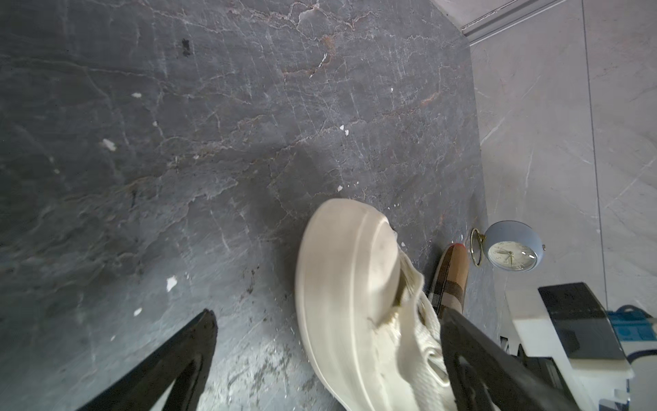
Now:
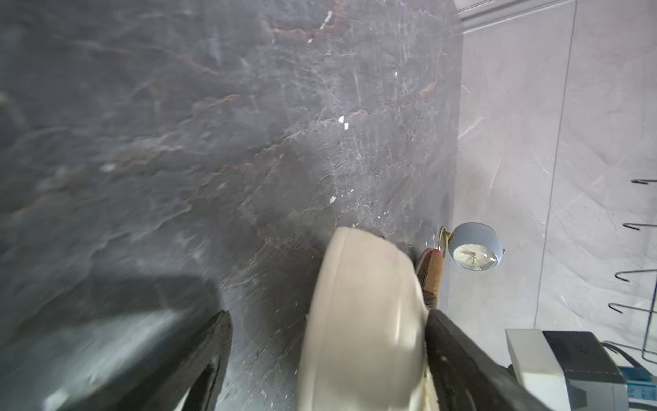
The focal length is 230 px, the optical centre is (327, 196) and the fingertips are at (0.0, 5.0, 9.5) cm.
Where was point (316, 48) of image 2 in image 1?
[316, 79]
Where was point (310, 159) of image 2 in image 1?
[318, 157]
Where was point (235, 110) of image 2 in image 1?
[262, 124]
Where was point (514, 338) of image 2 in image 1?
[509, 295]
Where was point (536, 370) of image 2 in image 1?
[525, 317]
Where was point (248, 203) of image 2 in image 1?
[273, 184]
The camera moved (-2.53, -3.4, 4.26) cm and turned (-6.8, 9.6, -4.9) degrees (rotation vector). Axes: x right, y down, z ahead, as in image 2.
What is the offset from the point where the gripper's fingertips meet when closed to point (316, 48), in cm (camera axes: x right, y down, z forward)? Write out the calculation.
Same point in image 1: (316, 79)
Lens distortion: small
Without the rotation = (316, 79) rotated by (6.8, -9.6, 4.9) degrees = (287, 37)
Shift in x = 287 - 316 = -29 px
Pixels from centre = 287 - 327 = -40 px
Depth = (focal length · move right - pixels from centre · move ahead) / shift = (230 · (-2.53) - (-40) · 4.26) / (-29) = (-581.9 - (-170.4)) / (-29) = -411.5 / (-29) = 14.2 cm
Right of the camera ≈ -0.7 cm
Down from the camera ≈ -8.6 cm
From the fingertips = (right, down, depth) - fingertips = (-0.7, -8.6, 14.2) - (0.0, 5.0, 9.5) = (-0.7, -13.6, 4.7) cm
Between the fingers? no
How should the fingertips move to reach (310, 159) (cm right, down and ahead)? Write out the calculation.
Same point in image 1: (318, 157)
Lens distortion: small
Without the rotation = (318, 157) rotated by (6.8, -9.6, 4.9) degrees = (283, 125)
Shift in y = 125 - 159 = -34 px
Pixels from centre = 125 - 196 = -71 px
Depth = (focal length · move down - pixels from centre · move ahead) / shift = (230 · (-3.4) - (-71) · 4.26) / (-34) = (-782 - (-302.46)) / (-34) = -479.54 / (-34) = 14.1 cm
Right of the camera ≈ -1.1 cm
Down from the camera ≈ -2.1 cm
From the fingertips = (right, down, depth) - fingertips = (-1.1, -2.1, 14.1) - (0.0, 5.0, 9.5) = (-1.1, -7.1, 4.6) cm
Between the fingers? no
